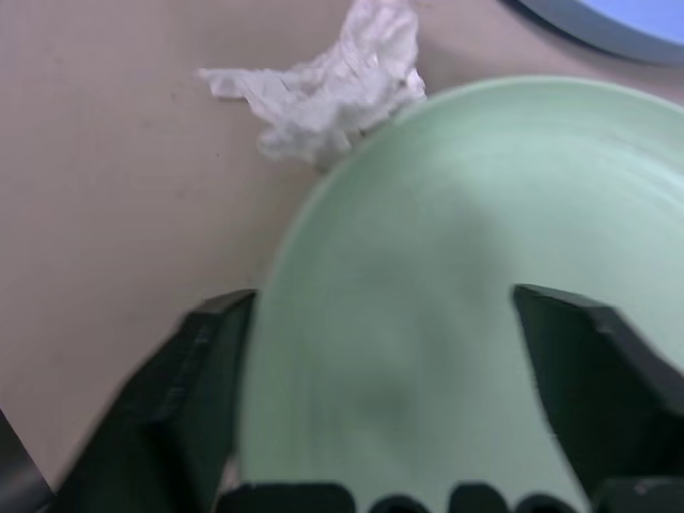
Of the point at (576, 238) and the point at (250, 290), the lower depth value goes to the point at (250, 290).
Looking through the camera, the point at (531, 216) is about 133 mm away.
Relative to the camera, the point at (495, 24) sits at a depth of 159 mm.
Looking through the camera, the point at (297, 89) is about 127 mm away.
Measured in 3D, the distance from the point at (576, 238) to the point at (250, 290) is 105 mm.
In camera coordinates, the point at (276, 97) has a depth of 127 mm.
The point at (202, 157) is at a depth of 129 mm.
The point at (297, 89) lies at a distance from the point at (495, 24) of about 89 mm.
